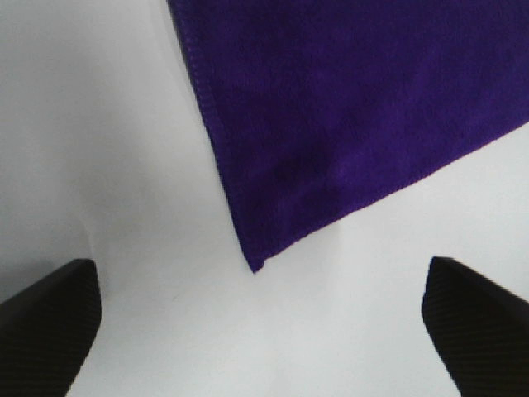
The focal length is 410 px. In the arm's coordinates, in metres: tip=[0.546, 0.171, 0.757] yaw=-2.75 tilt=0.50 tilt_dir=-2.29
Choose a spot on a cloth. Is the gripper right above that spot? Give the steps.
Cloth: pixel (335, 102)
Where the gripper would land: (221, 254)
Offset right in the picture ~ 0.050 m
Offset up in the picture ~ 0.056 m
Picture right, in the arm's axes = (cos(yaw), sin(yaw)) = (cos(-2.75), sin(-2.75)) = (-0.924, -0.382)
Picture up, in the arm's axes = (-sin(yaw), cos(yaw)) = (0.382, -0.924)
Move = offset right * picture right + offset up * picture up = 0.050 * (-0.924, -0.382) + 0.056 * (0.382, -0.924) = (-0.025, -0.071) m
Goal = tip + move = (0.546, 0.171) + (-0.025, -0.071) = (0.521, 0.100) m
Distance to move = sqrt((-0.025)**2 + (-0.071)**2) = 0.075 m
Lined up (within 0.02 m)? 0.075 >= 0.02, so no
